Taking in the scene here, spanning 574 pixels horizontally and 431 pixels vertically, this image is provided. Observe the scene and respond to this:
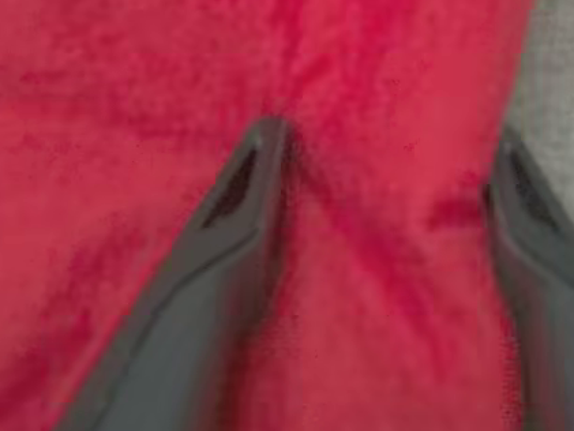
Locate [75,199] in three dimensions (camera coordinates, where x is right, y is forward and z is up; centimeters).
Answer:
(-3.0, 10.4, 0.3)

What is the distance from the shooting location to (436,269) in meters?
0.088

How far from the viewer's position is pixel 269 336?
0.091 meters

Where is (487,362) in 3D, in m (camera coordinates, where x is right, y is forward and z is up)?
(0.024, 0.082, -0.018)

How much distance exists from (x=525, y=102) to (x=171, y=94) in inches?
2.15

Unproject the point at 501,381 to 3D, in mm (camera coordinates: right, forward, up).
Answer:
(26, 81, -20)

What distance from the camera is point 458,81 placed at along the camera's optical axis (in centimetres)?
9.2

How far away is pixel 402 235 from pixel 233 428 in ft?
0.104

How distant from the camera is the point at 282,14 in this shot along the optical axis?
104mm

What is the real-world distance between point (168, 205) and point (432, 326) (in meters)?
0.042

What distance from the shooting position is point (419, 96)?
0.094m

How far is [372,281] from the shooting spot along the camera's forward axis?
0.090 meters

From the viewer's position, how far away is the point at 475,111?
0.090 metres

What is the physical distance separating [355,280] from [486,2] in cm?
4.4

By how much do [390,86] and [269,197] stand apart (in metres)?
0.024

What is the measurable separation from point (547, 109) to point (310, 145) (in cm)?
3.5

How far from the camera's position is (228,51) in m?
0.106

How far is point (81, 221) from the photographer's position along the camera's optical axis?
0.102 meters
